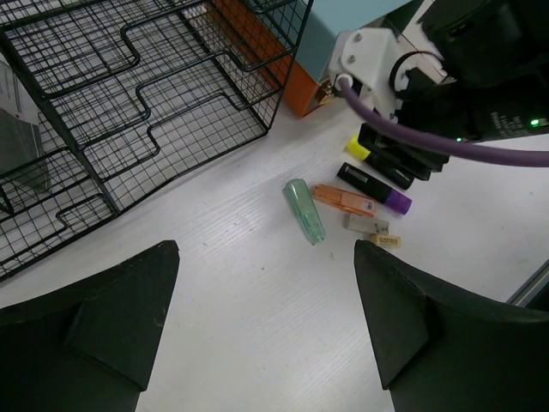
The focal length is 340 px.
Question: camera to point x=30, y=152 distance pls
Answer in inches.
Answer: The distance from the camera to point x=30, y=152 is 14.1 inches.

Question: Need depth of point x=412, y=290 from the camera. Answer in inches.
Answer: Seen from the camera, point x=412, y=290 lies at a depth of 3.4 inches.

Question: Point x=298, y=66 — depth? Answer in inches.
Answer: In this image, the depth of point x=298, y=66 is roughly 15.9 inches.

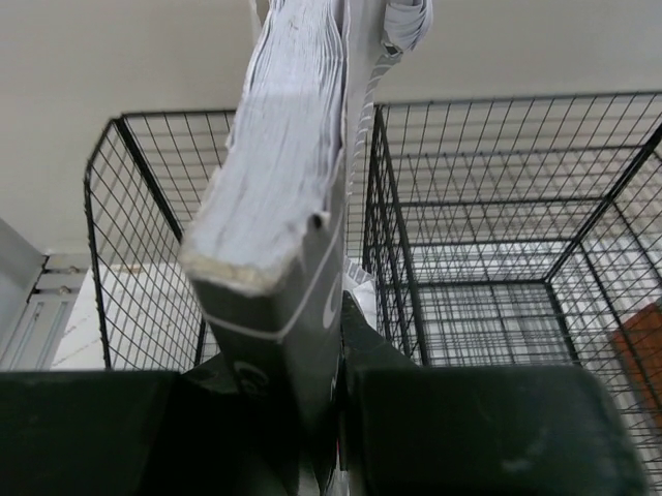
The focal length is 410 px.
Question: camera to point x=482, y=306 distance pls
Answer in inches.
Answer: The distance from the camera to point x=482, y=306 is 18.2 inches.

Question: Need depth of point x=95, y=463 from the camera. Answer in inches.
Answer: Seen from the camera, point x=95, y=463 lies at a depth of 1.2 inches.

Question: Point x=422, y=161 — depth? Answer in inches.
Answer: In this image, the depth of point x=422, y=161 is roughly 14.8 inches.

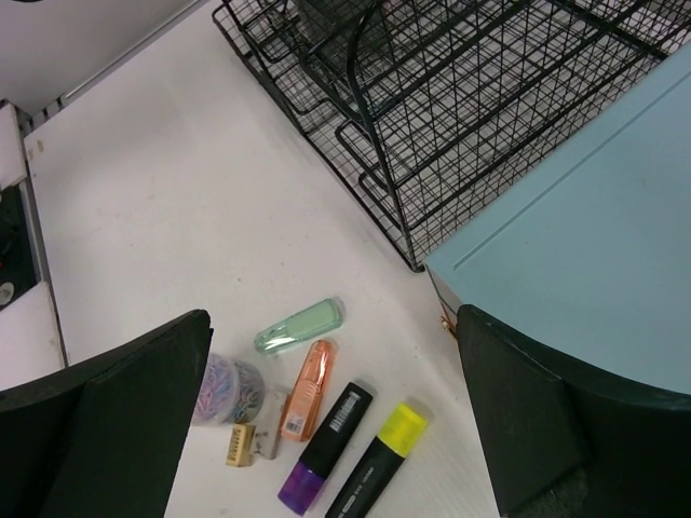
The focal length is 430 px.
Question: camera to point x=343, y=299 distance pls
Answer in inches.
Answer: The distance from the camera to point x=343, y=299 is 15.5 inches.

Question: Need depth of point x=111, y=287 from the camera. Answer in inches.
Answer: Seen from the camera, point x=111, y=287 lies at a depth of 19.1 inches.

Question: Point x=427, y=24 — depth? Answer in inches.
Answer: In this image, the depth of point x=427, y=24 is roughly 19.1 inches.

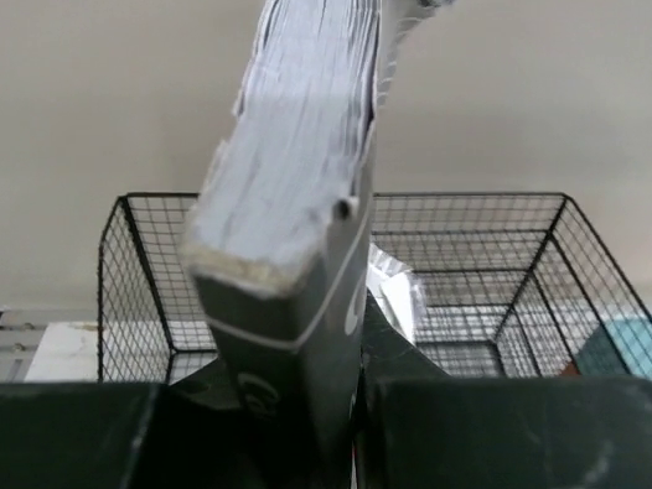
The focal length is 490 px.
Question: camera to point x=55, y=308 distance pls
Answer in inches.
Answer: The distance from the camera to point x=55, y=308 is 24.7 inches.

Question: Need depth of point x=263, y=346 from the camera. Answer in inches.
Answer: Seen from the camera, point x=263, y=346 lies at a depth of 2.0 inches.

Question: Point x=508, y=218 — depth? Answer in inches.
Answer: In this image, the depth of point x=508, y=218 is roughly 20.2 inches.

